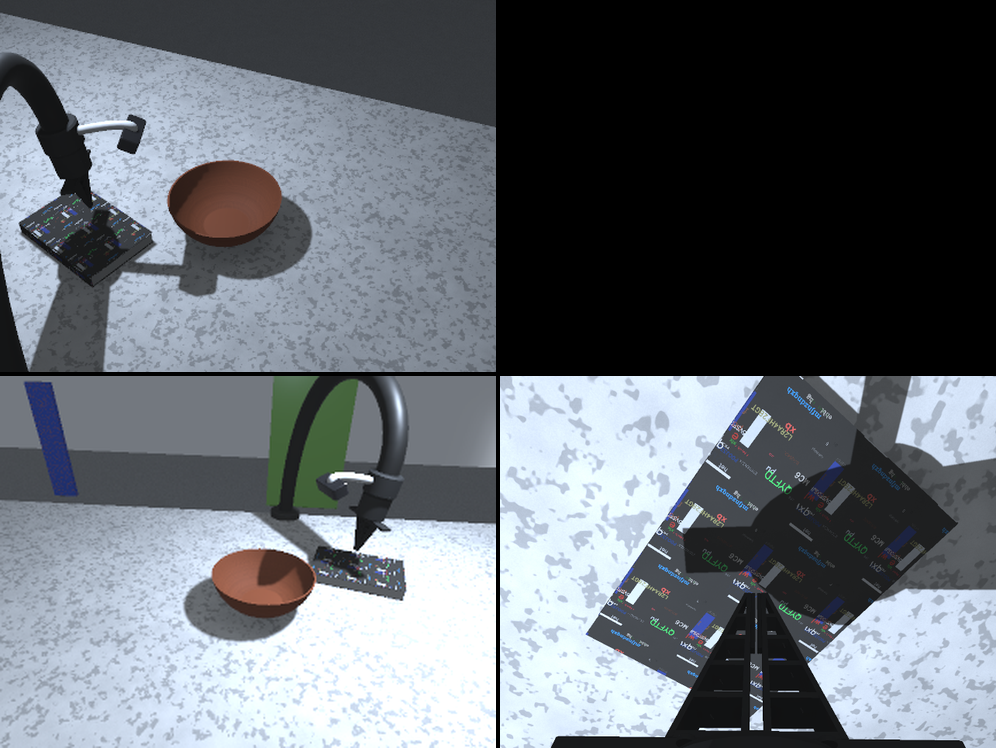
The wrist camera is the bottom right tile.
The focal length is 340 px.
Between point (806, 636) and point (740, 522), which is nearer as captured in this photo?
point (740, 522)

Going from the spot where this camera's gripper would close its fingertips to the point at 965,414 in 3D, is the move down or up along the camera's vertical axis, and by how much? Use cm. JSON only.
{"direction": "up", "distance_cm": 9.7}

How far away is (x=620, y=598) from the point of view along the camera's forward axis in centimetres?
20.5

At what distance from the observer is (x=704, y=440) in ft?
0.616

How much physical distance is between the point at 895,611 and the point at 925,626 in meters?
0.028

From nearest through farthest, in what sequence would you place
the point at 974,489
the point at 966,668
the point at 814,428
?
the point at 814,428
the point at 974,489
the point at 966,668

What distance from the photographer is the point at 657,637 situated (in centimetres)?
21.8

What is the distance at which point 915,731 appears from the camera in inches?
11.68

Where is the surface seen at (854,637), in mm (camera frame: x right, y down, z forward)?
(79, 55, 250)

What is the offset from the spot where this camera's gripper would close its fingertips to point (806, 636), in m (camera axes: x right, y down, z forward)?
(0.035, 0.033, 0.066)

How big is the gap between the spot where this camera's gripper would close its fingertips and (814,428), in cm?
8.7

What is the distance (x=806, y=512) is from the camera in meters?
0.184

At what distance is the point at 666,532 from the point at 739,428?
2.66 inches

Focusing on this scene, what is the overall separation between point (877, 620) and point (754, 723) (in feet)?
0.449

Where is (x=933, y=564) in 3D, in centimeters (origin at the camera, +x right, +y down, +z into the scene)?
(12.4, 0.2, 22.5)

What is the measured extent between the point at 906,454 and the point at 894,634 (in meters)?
0.130

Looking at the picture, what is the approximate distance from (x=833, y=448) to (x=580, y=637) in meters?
0.212

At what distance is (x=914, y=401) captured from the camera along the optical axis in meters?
0.182

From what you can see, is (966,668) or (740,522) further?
(966,668)

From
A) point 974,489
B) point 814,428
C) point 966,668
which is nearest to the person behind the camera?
point 814,428

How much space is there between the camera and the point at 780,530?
0.617 feet

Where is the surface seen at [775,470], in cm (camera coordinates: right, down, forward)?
(1.5, -4.7, 17.4)

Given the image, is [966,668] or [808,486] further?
[966,668]

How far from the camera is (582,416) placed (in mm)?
181

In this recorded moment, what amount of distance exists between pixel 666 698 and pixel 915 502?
0.753 ft

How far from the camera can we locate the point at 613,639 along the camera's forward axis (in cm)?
21.7
